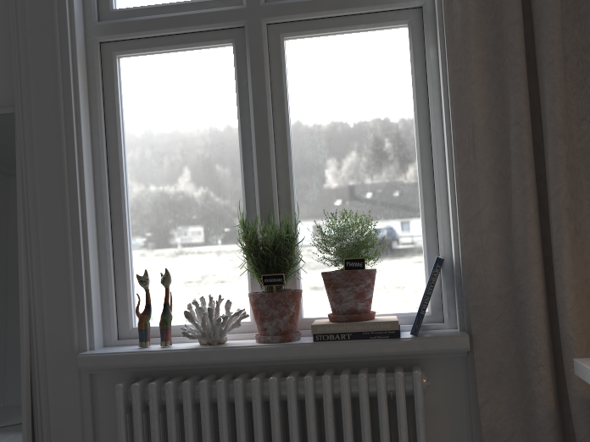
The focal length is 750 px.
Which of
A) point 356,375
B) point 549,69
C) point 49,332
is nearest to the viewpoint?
point 549,69

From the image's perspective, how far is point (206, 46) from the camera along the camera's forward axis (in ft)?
7.49

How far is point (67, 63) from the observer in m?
2.21

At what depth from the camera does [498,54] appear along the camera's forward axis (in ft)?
6.44

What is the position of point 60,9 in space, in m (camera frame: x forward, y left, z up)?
(2.22, 0.69, 0.62)

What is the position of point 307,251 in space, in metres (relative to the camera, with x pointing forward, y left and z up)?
(2.23, -0.04, -0.09)

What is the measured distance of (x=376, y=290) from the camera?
7.22ft

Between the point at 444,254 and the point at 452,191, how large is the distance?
0.19 m

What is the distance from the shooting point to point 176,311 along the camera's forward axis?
2277 mm

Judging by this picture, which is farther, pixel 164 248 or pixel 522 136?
pixel 164 248

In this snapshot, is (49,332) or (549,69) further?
(49,332)

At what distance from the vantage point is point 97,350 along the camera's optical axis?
217 centimetres

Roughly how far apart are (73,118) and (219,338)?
770 millimetres

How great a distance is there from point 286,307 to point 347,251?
0.23 m

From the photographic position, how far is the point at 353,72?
2238 millimetres

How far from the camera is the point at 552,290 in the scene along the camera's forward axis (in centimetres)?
194

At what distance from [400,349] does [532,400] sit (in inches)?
13.9

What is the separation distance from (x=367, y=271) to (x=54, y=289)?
0.91 metres

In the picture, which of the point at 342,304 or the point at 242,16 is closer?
the point at 342,304

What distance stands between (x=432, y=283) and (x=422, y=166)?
0.38m

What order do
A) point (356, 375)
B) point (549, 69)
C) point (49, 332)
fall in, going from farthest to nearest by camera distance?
point (49, 332)
point (356, 375)
point (549, 69)

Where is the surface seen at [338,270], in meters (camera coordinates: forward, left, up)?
(2.07, -0.12, -0.14)

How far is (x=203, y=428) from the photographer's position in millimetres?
1996
